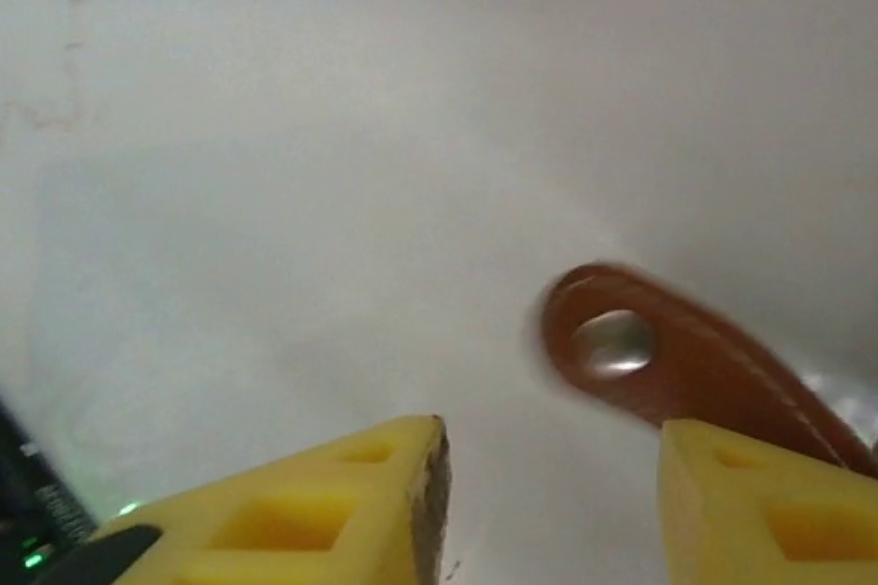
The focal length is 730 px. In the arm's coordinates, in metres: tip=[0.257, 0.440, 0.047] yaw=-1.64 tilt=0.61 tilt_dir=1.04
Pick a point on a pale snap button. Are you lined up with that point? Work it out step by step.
Pale snap button: pixel (615, 340)
Where the gripper would land if it went straight down: (615, 398)
Error right in the picture: about -0.002 m
Error up in the picture: about 0.009 m
Picture right, in the arm's axes = (cos(yaw), sin(yaw)) = (cos(-1.64), sin(-1.64)) = (-0.069, -0.998)
Picture up, in the arm's axes = (-sin(yaw), cos(yaw)) = (0.998, -0.069)
Move = error right * picture right + error up * picture up = -0.002 * (-0.069, -0.998) + 0.009 * (0.998, -0.069) = (0.009, 0.001) m
Target = tip + move = (0.257, 0.440) + (0.009, 0.001) = (0.266, 0.441) m
Distance to move = sqrt(0.009^2 + 0.001^2) = 0.009 m
Lined up (within 0.02 m)? 0.009 < 0.02, so yes
